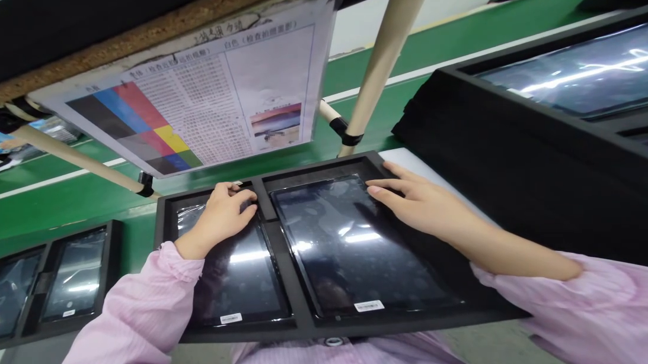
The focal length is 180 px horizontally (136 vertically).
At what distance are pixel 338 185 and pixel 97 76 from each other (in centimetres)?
37.3

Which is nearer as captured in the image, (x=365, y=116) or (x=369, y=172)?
(x=365, y=116)

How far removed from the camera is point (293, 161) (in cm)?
62.4

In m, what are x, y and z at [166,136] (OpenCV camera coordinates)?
(-0.207, -0.090, 0.201)

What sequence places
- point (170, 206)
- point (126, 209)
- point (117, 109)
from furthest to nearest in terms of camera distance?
1. point (126, 209)
2. point (170, 206)
3. point (117, 109)

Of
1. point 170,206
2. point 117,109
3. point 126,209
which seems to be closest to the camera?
point 117,109

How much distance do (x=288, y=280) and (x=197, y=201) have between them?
261mm

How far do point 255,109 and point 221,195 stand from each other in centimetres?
17.8

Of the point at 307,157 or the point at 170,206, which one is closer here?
the point at 170,206

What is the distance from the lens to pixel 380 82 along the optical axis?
299mm

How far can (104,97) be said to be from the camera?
0.123 metres

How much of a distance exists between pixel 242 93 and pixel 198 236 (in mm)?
254

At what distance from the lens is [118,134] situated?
0.160 m

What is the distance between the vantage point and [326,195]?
1.161 ft

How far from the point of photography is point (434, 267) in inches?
12.35

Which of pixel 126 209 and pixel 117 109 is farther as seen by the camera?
pixel 126 209

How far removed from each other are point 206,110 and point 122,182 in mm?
286

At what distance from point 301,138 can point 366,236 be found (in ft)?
0.744

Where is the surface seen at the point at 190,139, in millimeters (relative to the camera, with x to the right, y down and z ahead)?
(-185, -88, 227)

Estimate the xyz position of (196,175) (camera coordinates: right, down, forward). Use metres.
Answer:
(-0.424, -0.037, 0.551)

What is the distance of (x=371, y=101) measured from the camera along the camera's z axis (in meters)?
0.328

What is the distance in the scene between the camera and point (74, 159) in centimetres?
17.0

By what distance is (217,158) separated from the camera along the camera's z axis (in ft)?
0.957
